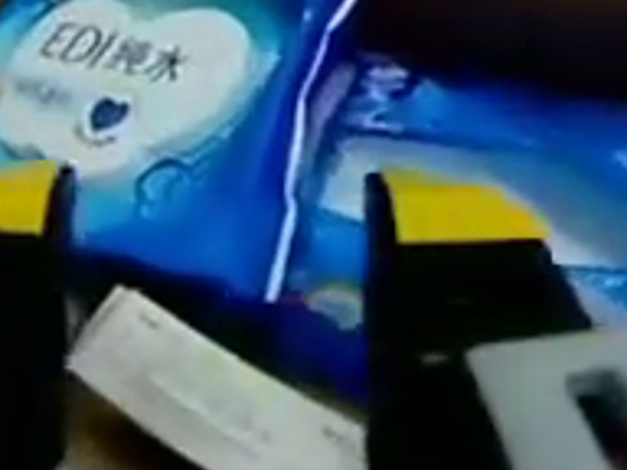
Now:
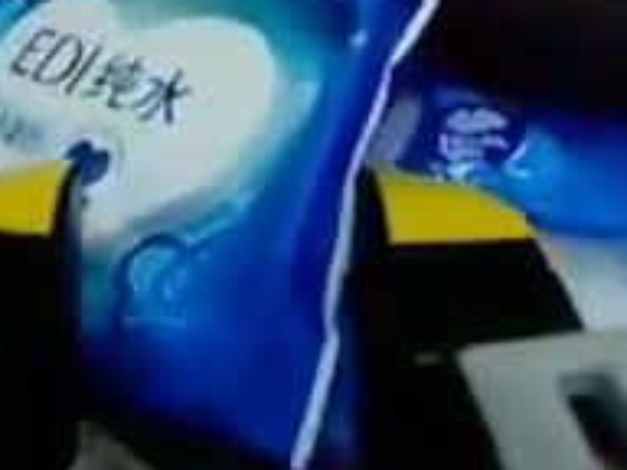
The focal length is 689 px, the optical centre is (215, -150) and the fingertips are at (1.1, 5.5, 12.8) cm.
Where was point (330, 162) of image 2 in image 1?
[285, 102]
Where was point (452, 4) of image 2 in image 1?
out of view
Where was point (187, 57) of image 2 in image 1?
[183, 36]
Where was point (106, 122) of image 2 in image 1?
[123, 84]
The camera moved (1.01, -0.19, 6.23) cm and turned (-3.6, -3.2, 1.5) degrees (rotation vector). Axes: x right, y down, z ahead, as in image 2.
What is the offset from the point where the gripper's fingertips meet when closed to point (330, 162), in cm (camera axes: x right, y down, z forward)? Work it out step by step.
In image 1: (285, 102)
Lens distortion: too large to triangulate
Estimated depth ~ 11.4 cm
Right of the camera ~ 2.1 cm
Down from the camera ~ 5.6 cm
Offset = (right, down, depth) - fingertips = (2.1, 5.6, 11.4) - (1.1, 5.5, 12.8) = (1.0, 0.1, -1.4) cm
Between the fingers? yes
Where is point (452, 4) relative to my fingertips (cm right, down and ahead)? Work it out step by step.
In image 1: out of view, so can't triangulate
Estimated depth ~ 13.4 cm
Right of the camera ~ 4.9 cm
Down from the camera ~ 3.2 cm
Offset = (right, down, depth) - fingertips = (4.9, 3.2, 13.4) - (1.1, 5.5, 12.8) = (3.8, -2.3, 0.6) cm
Between the fingers? no
